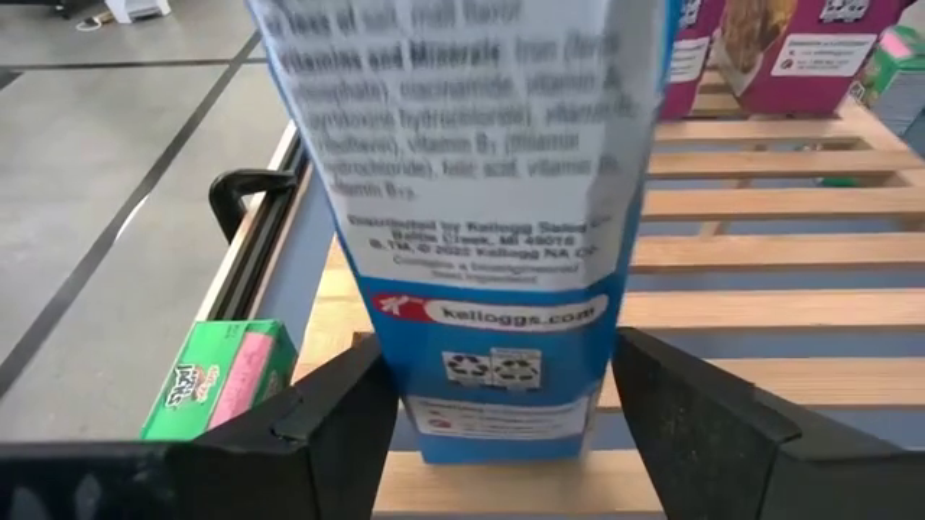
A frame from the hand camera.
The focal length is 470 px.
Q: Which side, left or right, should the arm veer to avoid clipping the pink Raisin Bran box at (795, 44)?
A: left
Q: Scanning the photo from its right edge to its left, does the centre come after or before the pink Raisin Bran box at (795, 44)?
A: after
